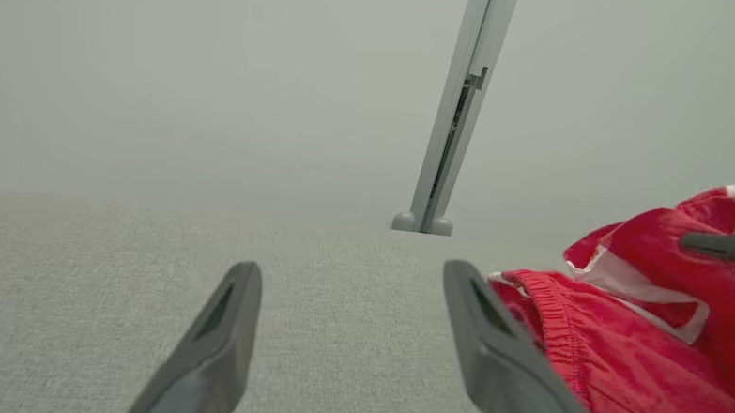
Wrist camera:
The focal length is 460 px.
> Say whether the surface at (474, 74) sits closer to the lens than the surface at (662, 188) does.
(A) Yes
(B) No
A
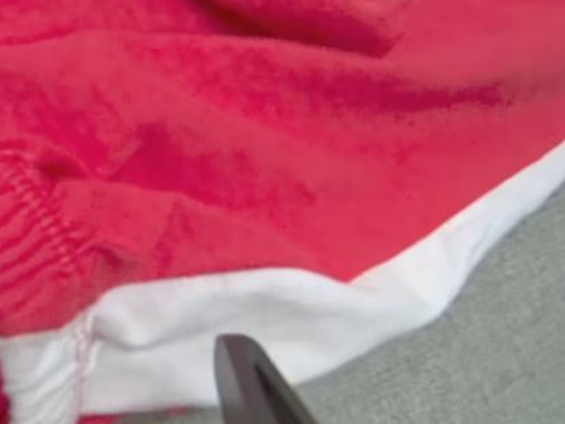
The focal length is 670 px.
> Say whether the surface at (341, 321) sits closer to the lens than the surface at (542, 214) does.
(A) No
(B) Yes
B
